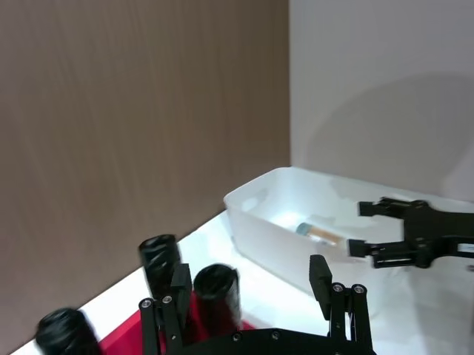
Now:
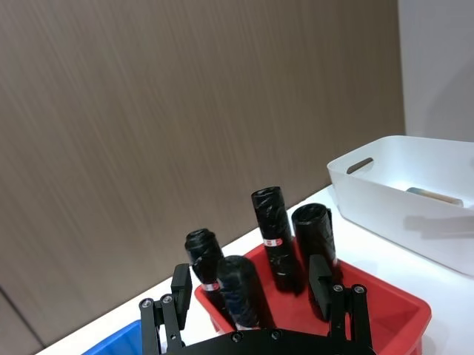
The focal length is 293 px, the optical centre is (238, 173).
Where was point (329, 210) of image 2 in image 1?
[236, 273]
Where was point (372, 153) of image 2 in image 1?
[265, 185]
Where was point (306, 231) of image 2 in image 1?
[212, 307]
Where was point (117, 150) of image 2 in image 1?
out of view
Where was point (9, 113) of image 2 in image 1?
out of view
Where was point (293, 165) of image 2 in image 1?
[186, 193]
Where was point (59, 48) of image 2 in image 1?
out of view
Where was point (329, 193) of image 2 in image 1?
[222, 223]
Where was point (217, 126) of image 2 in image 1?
[95, 149]
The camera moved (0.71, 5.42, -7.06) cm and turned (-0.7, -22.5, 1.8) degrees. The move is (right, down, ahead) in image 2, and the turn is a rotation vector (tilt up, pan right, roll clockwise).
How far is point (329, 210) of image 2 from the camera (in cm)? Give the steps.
Match in image 1: (236, 273)
Lens distortion: small
With the camera's turn undone = (236, 273) rotated by (0.7, 22.5, -1.8) degrees = (360, 275)
Disparity in y = 275 - 210 = 65 px
Pixels from centre = 275 - 173 = 102 px
Depth = (focal length * move down - pixels from centre * move ahead) / disparity = (293 * 5.42 - 102 * (-7.06)) / 65 = (1588.06 - (-720.12)) / 65 = 2308.18 / 65 = 35.5 cm
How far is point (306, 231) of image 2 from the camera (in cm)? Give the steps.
Match in image 1: (212, 307)
Lens distortion: small
With the camera's turn undone = (212, 307) rotated by (0.7, 22.5, -1.8) degrees = (334, 308)
Disparity in y = 308 - 231 = 77 px
Pixels from centre = 308 - 173 = 135 px
Depth = (focal length * move down - pixels from centre * move ahead) / disparity = (293 * 5.42 - 135 * (-7.06)) / 77 = (1588.06 - (-953.1)) / 77 = 2541.16 / 77 = 33.0 cm
